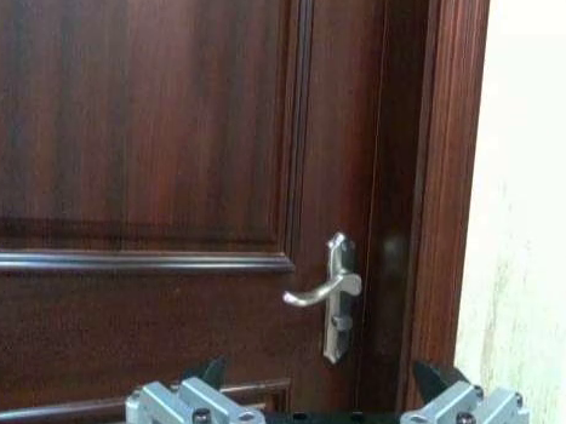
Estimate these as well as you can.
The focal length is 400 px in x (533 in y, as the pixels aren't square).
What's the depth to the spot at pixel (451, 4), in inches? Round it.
Maybe 19 in.

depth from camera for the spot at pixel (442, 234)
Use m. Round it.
0.50 m, roughly.

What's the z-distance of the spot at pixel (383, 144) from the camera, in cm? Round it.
Roughly 56 cm from the viewpoint.

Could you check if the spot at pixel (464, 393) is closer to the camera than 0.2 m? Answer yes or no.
Yes

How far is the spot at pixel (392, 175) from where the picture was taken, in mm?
Close to 547 mm.

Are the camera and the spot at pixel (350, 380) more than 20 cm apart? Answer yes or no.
Yes

